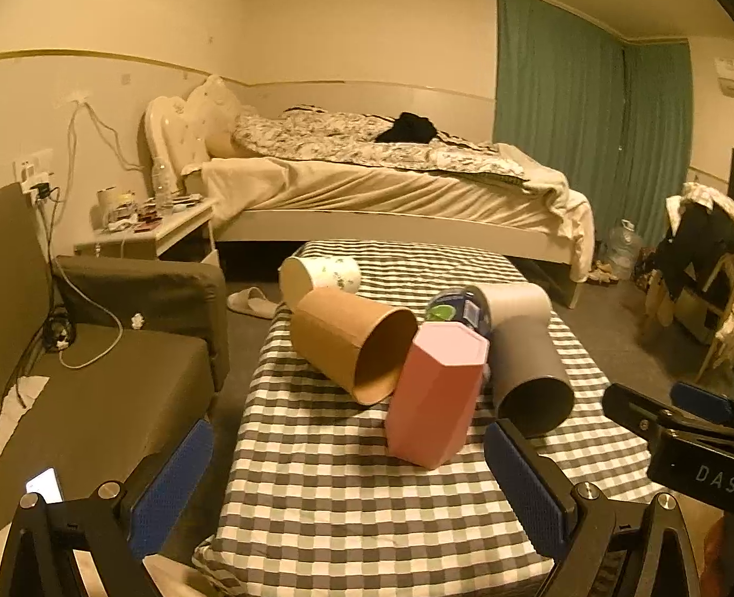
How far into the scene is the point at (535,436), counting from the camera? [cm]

Somewhere near 24.4 cm.

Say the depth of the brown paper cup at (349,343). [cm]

The depth is 24.0 cm.

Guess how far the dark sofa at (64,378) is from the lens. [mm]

Depth: 479 mm.

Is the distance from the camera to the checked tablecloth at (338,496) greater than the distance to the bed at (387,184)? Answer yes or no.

no

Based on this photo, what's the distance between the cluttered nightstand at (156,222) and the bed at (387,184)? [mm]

About 885 mm.

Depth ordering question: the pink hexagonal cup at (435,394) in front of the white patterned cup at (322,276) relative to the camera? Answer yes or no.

yes

